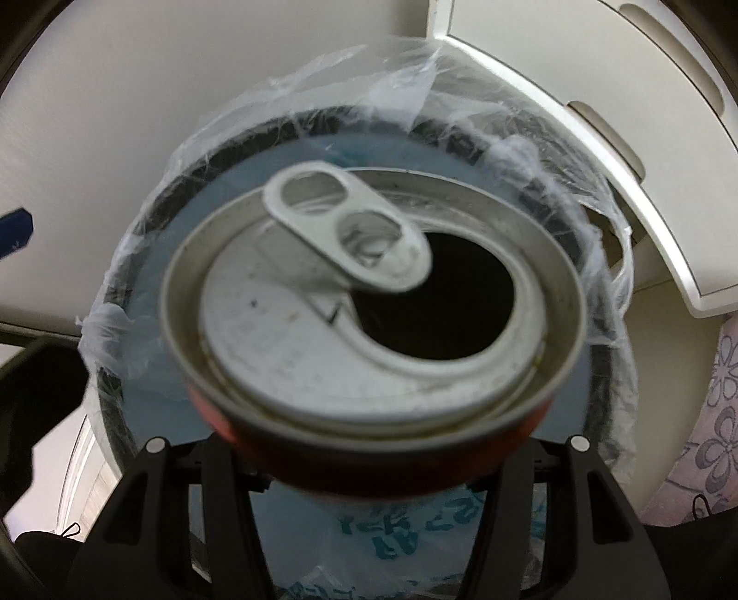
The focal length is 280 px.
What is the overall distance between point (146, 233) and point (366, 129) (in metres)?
0.11

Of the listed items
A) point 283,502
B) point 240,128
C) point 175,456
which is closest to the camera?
point 175,456

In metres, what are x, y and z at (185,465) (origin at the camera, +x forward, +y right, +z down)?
(0.062, -0.054, 0.047)

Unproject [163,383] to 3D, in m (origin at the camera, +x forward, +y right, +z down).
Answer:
(0.127, -0.114, 0.043)

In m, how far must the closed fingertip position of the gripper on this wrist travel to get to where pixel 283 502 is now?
0.07

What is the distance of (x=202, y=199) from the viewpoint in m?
0.10

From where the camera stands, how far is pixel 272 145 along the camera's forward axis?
91 millimetres

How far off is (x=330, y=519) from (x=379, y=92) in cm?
17.6

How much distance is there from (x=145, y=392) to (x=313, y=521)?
0.380ft

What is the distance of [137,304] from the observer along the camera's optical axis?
113mm

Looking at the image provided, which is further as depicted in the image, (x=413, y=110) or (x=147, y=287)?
(x=147, y=287)

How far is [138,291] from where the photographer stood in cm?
11.0

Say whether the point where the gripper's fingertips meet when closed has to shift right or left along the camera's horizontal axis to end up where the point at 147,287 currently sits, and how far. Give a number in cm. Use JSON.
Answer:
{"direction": "left", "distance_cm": 11.3}

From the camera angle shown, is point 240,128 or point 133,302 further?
point 133,302

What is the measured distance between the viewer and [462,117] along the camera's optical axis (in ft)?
0.25

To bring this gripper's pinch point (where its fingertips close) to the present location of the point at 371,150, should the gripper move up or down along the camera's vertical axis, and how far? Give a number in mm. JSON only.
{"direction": "up", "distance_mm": 90}

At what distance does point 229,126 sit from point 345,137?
1.89 inches

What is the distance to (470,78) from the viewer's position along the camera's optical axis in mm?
75

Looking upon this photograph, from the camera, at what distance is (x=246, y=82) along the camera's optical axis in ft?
0.66

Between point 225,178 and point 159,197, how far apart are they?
0.03 m

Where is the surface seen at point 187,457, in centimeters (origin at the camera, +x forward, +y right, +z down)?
(6.6, -5.5, 4.7)

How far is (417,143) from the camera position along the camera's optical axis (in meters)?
0.08

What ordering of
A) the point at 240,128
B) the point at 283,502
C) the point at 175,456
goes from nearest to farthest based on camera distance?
1. the point at 175,456
2. the point at 240,128
3. the point at 283,502

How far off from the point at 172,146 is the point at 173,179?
221mm

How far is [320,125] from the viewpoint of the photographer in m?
0.08

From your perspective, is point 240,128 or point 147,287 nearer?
point 240,128

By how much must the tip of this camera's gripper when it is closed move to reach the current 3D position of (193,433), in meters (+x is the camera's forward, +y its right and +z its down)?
(-0.010, -0.092, 0.030)
